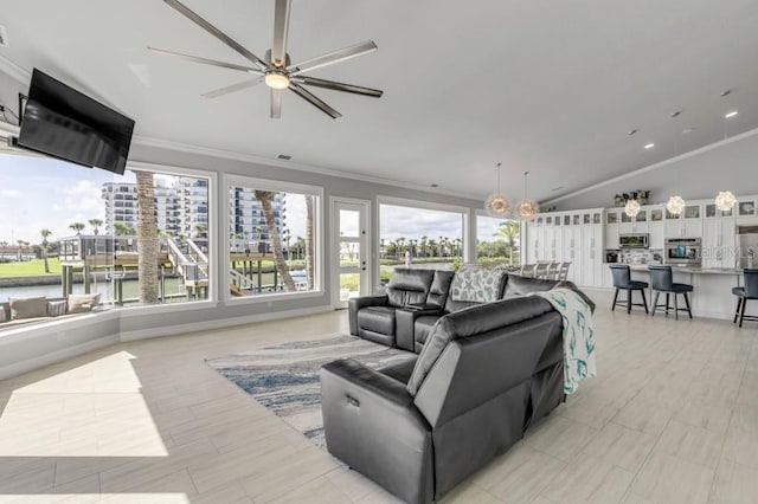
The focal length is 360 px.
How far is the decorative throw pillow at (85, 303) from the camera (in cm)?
428.5
